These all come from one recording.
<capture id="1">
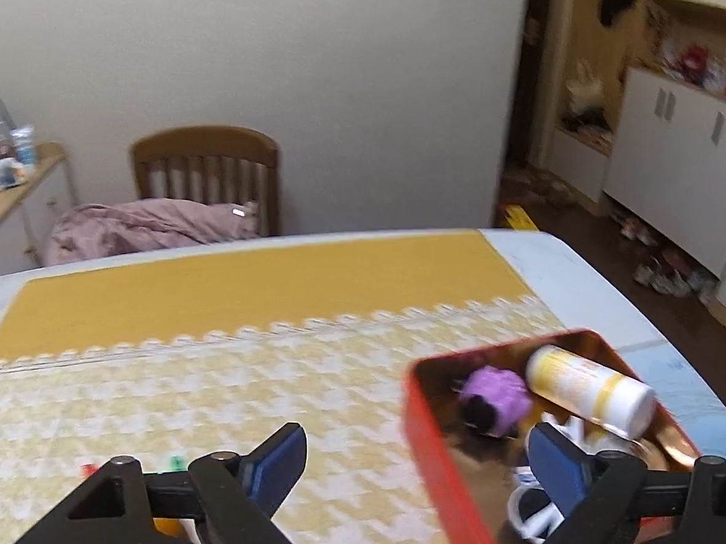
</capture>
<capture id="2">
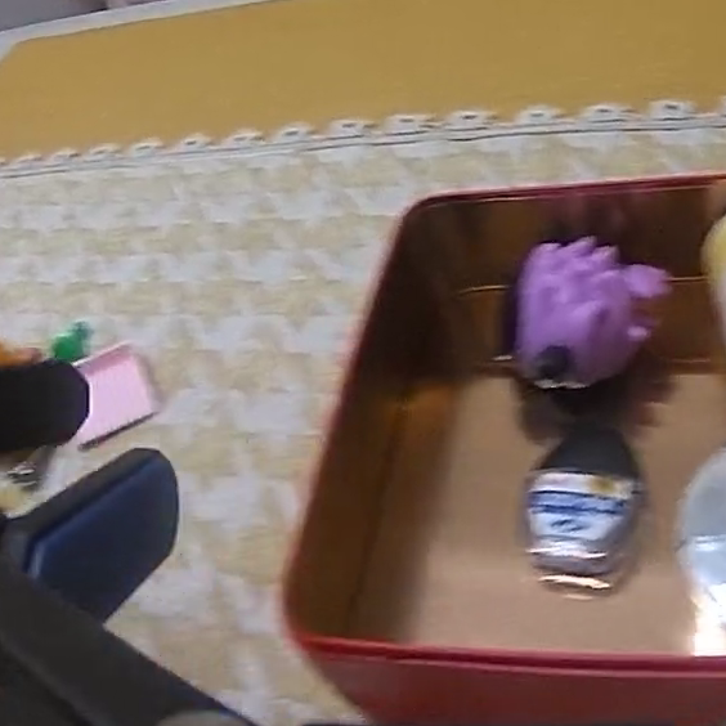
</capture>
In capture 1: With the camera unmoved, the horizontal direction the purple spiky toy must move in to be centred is left.
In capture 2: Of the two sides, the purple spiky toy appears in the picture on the right.
